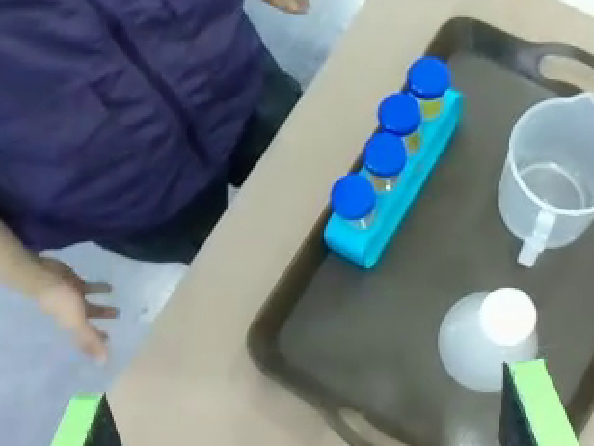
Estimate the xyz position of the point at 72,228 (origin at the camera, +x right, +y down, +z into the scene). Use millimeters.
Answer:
(-250, 7, 754)

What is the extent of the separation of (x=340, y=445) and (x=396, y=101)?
0.959 ft

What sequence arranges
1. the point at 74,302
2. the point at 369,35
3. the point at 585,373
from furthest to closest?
the point at 74,302 → the point at 369,35 → the point at 585,373

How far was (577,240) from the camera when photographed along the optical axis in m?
0.601

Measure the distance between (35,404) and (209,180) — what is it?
3.407ft

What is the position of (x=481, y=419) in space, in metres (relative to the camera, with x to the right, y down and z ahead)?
(0.158, 0.167, 0.569)

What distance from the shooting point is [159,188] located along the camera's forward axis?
75.0 cm

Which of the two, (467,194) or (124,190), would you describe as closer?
(467,194)

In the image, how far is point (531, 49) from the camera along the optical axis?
64.1 cm

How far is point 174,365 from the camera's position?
0.630 m

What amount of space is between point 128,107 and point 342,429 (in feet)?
1.136

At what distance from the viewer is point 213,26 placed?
0.684 metres

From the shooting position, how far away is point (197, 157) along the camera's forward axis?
778 mm

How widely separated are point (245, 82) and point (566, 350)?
0.455 meters

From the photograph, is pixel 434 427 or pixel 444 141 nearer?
pixel 434 427

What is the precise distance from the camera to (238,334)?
629mm

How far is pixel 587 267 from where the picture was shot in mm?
592

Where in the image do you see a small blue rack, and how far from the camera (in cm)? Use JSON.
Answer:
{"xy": [392, 194], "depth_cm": 58.2}
